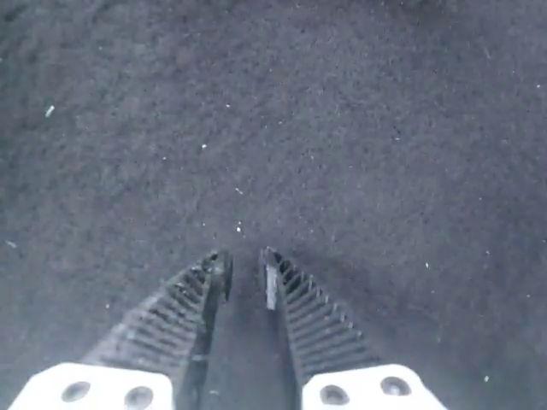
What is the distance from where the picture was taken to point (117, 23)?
0.462 feet

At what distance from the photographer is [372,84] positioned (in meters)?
0.147

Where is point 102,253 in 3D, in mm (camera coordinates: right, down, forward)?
(-58, 18, 136)

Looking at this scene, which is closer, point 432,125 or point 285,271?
point 285,271

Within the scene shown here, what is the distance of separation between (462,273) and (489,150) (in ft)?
0.158

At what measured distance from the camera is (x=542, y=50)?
152 mm

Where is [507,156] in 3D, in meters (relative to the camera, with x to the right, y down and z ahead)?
(0.092, -0.017, 0.150)

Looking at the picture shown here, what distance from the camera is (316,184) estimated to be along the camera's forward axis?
0.144 metres

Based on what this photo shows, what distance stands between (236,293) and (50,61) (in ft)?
0.345

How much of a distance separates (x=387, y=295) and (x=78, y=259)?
0.111 m

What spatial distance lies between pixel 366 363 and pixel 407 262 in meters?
0.066

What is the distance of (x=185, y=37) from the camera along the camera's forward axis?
0.142 m

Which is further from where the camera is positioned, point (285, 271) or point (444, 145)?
point (444, 145)

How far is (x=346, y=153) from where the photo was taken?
0.145 m

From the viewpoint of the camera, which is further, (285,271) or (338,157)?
(338,157)

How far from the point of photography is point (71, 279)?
5.30 inches

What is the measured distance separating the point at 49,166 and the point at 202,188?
0.176 ft

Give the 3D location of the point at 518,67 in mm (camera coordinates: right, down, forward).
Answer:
(97, -52, 151)

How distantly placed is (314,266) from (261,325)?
28 millimetres

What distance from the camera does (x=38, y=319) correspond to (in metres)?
0.133

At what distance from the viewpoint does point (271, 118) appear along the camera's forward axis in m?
0.143
